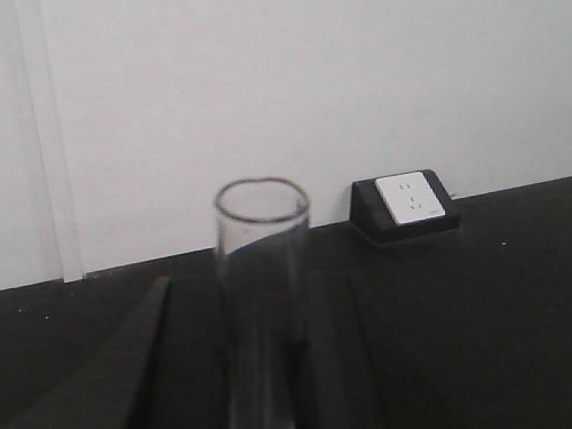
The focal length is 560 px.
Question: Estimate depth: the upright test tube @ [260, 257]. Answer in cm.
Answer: Around 10.2 centimetres

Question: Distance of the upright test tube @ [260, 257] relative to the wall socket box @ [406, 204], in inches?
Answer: Around 31.5 inches

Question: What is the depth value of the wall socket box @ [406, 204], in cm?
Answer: Around 88.0 centimetres

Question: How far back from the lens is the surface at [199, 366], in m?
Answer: Around 0.092 metres

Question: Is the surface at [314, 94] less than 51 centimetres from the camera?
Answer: No

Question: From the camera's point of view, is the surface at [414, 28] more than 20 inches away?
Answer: Yes

